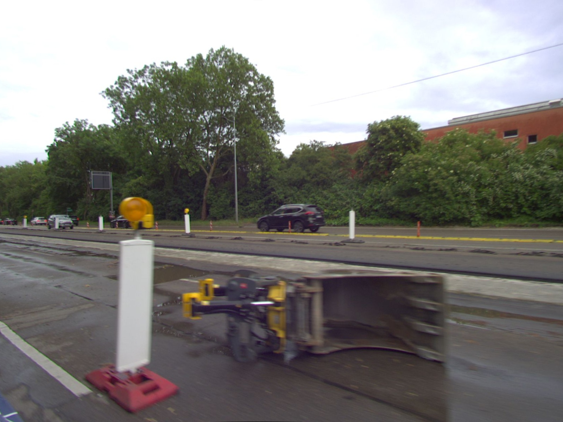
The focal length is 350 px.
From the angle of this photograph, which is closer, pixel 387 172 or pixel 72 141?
pixel 387 172

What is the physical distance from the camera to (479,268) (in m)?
8.06

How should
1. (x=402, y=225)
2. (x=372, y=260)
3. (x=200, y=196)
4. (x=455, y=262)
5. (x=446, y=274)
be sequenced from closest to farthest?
(x=446, y=274), (x=455, y=262), (x=372, y=260), (x=402, y=225), (x=200, y=196)

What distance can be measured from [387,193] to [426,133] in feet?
35.0

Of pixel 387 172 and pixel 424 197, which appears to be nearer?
pixel 424 197

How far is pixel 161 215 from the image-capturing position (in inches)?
1691

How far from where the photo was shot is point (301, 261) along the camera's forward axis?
34.2ft

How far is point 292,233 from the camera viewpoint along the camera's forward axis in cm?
2239

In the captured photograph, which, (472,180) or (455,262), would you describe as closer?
(455,262)

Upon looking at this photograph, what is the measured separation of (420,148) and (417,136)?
3.94 metres

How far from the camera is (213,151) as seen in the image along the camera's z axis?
43.9 metres

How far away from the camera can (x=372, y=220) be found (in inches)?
1015

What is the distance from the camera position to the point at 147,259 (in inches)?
468

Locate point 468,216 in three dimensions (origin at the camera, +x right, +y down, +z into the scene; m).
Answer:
(10.70, 0.28, 20.90)

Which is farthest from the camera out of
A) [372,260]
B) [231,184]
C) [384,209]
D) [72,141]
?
[72,141]

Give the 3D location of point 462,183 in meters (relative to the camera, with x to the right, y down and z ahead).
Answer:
(10.78, -1.62, 21.67)

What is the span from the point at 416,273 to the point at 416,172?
15.6 metres

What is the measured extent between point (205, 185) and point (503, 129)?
105ft

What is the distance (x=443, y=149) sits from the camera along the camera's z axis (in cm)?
2529

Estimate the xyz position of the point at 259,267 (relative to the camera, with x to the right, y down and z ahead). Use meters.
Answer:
(-0.63, 1.53, 9.83)

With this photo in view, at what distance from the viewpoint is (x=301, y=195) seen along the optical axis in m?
32.1

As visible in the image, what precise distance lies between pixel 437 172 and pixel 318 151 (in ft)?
41.1

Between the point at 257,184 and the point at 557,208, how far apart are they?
21977mm
